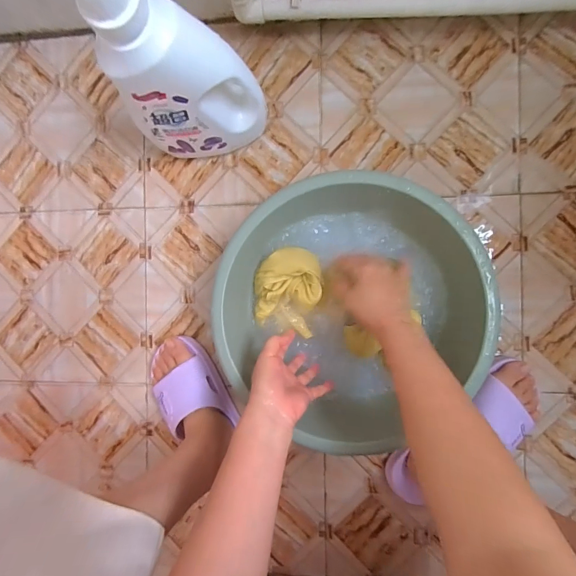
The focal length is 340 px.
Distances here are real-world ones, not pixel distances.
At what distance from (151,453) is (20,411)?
0.252 metres

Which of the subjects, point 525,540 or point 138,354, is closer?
point 525,540

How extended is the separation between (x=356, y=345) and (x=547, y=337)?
286 mm

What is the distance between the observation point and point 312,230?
1.616 ft

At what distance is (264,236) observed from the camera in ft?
1.646

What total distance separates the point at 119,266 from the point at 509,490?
0.591 meters

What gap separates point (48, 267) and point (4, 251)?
91 mm

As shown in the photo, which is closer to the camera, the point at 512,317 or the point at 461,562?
the point at 461,562

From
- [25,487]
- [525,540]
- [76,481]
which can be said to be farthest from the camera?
[76,481]

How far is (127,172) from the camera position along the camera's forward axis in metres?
0.572

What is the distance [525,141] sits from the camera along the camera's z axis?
0.505 meters

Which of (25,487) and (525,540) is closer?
(525,540)

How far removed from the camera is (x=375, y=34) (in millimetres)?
529

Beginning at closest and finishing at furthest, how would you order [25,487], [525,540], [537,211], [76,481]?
[525,540] → [25,487] → [537,211] → [76,481]

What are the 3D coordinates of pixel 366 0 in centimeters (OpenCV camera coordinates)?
(11.5, -42.3, 50.0)

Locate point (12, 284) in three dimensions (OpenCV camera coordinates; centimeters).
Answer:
(-48.4, -0.5, 59.2)

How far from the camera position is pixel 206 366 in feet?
1.747

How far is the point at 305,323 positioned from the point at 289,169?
0.248 m

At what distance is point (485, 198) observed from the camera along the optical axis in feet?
1.678

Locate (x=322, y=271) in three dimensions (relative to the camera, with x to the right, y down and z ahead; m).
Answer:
(0.051, -0.024, 0.498)

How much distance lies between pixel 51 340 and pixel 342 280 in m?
0.517

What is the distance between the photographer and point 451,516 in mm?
254

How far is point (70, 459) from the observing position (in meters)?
0.581
